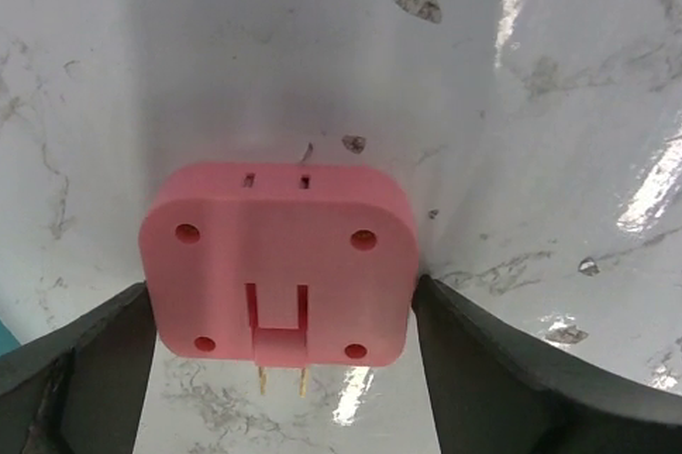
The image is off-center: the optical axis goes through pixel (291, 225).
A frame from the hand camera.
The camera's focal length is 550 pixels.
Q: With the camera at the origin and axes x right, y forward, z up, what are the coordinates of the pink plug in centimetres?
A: (-0.3, 12.7, -0.9)
